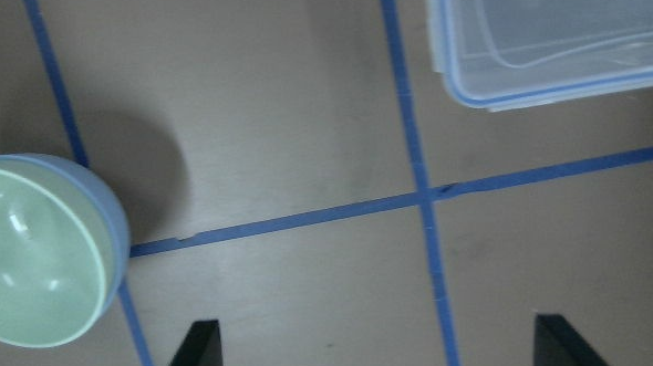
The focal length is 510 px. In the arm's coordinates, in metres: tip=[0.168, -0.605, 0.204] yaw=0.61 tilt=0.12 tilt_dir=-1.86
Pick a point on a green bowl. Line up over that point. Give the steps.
Green bowl: at (48, 255)
Spot straight below the gripper: (380, 167)
Error right in the picture ≈ -0.252 m
Error up in the picture ≈ -0.064 m
Picture right, in the arm's axes = (cos(yaw), sin(yaw)) = (cos(0.61), sin(0.61)) = (0.820, 0.573)
Picture up, in the arm's axes = (-sin(yaw), cos(yaw)) = (-0.573, 0.820)
Move = error right × picture right + error up × picture up = -0.252 × (0.820, 0.573) + (-0.064) × (-0.573, 0.820) = (-0.170, -0.197) m
Goal = tip + move = (0.168, -0.605) + (-0.170, -0.197) = (-0.002, -0.802) m
Length of the move = √((-0.170)² + (-0.197)²) = 0.260 m
Lined up before the move (within 0.02 m)? 0.260 ≥ 0.02, so no
